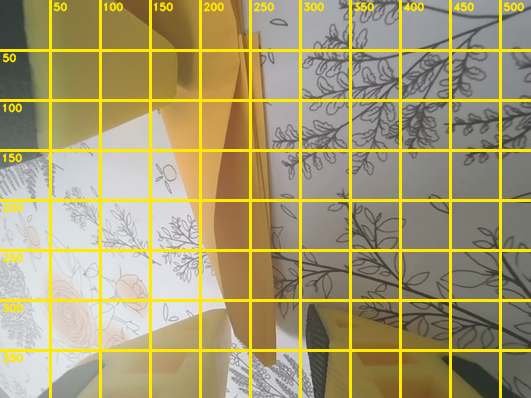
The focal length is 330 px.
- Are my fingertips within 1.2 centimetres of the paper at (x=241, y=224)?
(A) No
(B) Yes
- (A)
